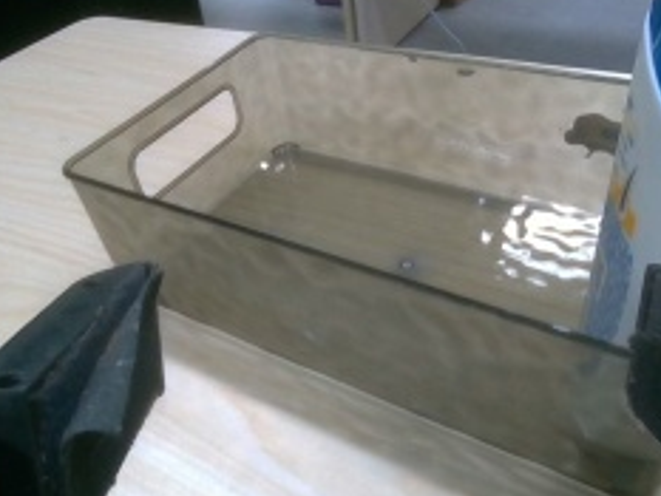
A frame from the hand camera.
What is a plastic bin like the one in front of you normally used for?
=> Storing and carrying things
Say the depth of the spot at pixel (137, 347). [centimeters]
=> 8.7
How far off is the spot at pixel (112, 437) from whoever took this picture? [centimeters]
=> 7.8
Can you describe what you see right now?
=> A translucent brownish plastic bin with a cut-out handle sits on a light wood-grain table, with a white and blue object at its right side and dark gripper fingers at the edges of the view.
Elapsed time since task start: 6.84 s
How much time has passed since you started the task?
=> 6.84 seconds
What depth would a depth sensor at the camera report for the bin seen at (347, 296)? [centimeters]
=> 21.2
